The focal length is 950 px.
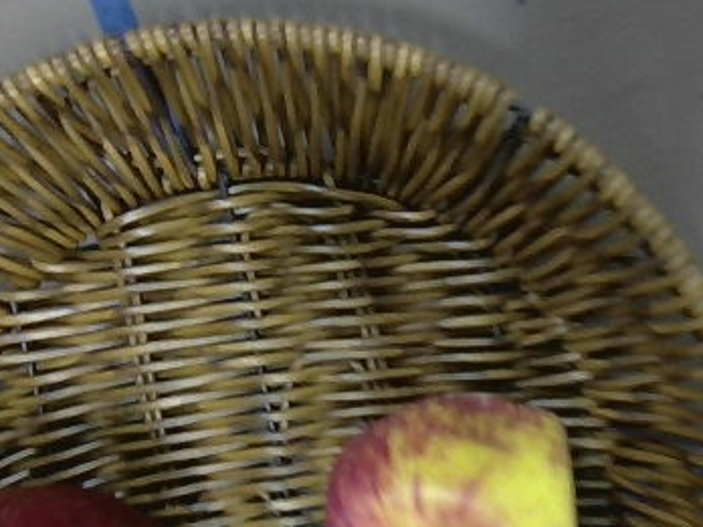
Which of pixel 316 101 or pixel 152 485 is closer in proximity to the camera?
pixel 316 101

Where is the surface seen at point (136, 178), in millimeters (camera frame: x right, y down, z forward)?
(-56, -22, 259)

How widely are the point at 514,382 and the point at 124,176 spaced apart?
0.12m

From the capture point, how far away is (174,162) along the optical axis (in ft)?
0.85

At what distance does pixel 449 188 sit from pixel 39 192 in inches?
4.15

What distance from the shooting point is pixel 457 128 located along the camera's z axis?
0.746 feet

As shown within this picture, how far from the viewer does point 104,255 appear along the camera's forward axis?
0.27 m

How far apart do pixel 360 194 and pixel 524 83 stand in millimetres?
53

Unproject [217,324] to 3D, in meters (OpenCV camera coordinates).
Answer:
(-0.037, 0.017, 0.270)

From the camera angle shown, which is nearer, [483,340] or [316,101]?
[316,101]

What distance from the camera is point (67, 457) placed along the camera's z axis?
278 millimetres

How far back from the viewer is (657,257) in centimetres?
21.8

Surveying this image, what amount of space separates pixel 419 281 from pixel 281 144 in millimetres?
52

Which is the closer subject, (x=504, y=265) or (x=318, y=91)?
(x=318, y=91)

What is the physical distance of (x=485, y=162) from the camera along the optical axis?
9.19 inches

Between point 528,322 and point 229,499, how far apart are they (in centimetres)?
10.1

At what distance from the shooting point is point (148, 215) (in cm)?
26.7

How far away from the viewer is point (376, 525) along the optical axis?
207 millimetres

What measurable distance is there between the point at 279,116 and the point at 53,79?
2.07 inches

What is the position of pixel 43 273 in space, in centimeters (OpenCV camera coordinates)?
(-8.5, 0.3, 27.2)

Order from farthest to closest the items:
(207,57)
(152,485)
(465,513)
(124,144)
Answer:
(152,485) > (124,144) > (207,57) > (465,513)

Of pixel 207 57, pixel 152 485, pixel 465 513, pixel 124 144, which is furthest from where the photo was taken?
pixel 152 485

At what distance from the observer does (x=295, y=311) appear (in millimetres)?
268
